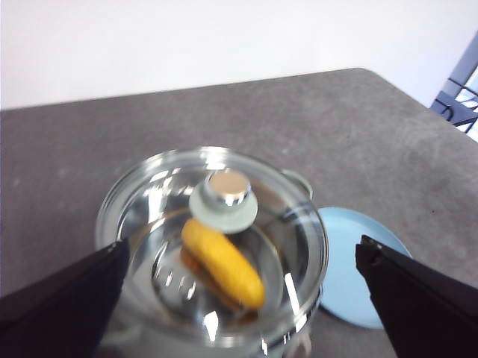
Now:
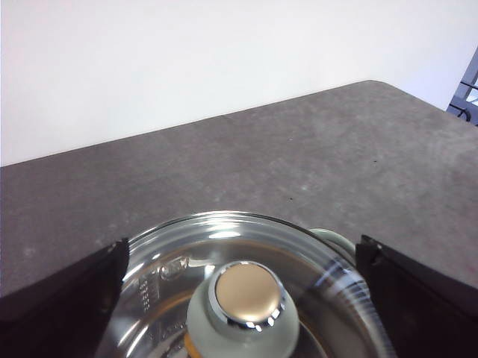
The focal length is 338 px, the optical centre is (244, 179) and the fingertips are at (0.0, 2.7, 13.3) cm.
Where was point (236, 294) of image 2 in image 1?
[221, 185]
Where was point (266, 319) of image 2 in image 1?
[237, 199]
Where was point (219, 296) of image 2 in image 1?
[211, 184]
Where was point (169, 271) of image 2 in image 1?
[175, 187]
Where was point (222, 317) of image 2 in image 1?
[212, 195]
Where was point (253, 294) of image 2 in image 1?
[231, 187]
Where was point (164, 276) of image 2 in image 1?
[171, 192]
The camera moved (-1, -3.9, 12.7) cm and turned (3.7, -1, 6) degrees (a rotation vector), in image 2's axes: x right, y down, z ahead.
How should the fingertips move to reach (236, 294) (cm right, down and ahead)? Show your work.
Same point in image 1: (221, 185)
Lens distortion: small
Without the rotation = (221, 185) rotated by (-3.7, 1, -6) degrees = (229, 209)
Shift in y = 209 − 294 = -85 px
Pixels from centre = 209 − 179 = 30 px
Depth = (focal length × move down − pixels from centre × move ahead) / shift = (338 × (-3.9) − 30 × 12.7) / (-85) = (-1318.2 − 381) / (-85) = -1699.2 / (-85) = 20.0 cm
Right of the camera = (x − centre x) × depth / focal length = (236 − 244) × 20.0 / 338 = -0.5 cm
Down from the camera = (y − centre y) × depth / focal length = (294 − 179) × 20.0 / 338 = 6.8 cm
From the fingertips = (right, down, depth) − fingertips = (-0.5, 6.8, 20.0) − (0.0, 2.7, 13.3) = (-0.5, 4.1, 6.7) cm
Is that point where the fingertips would close? no
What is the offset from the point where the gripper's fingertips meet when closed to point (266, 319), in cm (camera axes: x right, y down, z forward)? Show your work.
Same point in image 1: (237, 199)
Lens distortion: small
Without the rotation = (237, 199) rotated by (-3.7, 1, -6) degrees = (246, 221)
Shift in y = 221 − 319 = -98 px
Pixels from centre = 221 − 179 = 42 px
Depth = (focal length × move down − pixels from centre × move ahead) / shift = (338 × (-3.9) − 42 × 12.7) / (-98) = (-1318.2 − 533.4) / (-98) = -1851.6 / (-98) = 18.9 cm
Right of the camera = (x − centre x) × depth / focal length = (266 − 244) × 18.9 / 338 = 1.2 cm
Down from the camera = (y − centre y) × depth / focal length = (319 − 179) × 18.9 / 338 = 7.8 cm
From the fingertips = (right, down, depth) − fingertips = (1.2, 7.8, 18.9) − (0.0, 2.7, 13.3) = (1.2, 5.1, 5.6) cm
Is that point where the fingertips would close? no
